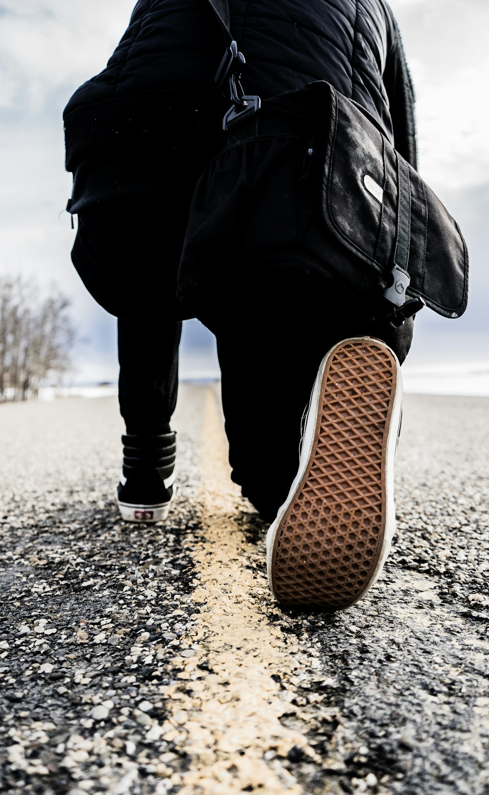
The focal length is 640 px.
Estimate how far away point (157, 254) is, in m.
0.901
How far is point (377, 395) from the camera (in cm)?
73.1
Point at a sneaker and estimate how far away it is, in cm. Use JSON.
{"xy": [340, 483], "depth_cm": 68.8}
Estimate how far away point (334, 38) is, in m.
0.846
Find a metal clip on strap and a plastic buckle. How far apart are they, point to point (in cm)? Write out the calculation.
Metal clip on strap: pixel (234, 87), depth ≈ 75.9 cm
Plastic buckle: pixel (400, 298), depth ≈ 74.5 cm
Gap across the image ≈ 32.0 cm
Depth gap = 75.9 - 74.5 = 1.4 cm
Straight-line distance = √(gap across the image² + depth gap²) = √(32.0² + 1.4²) = 32.0 cm
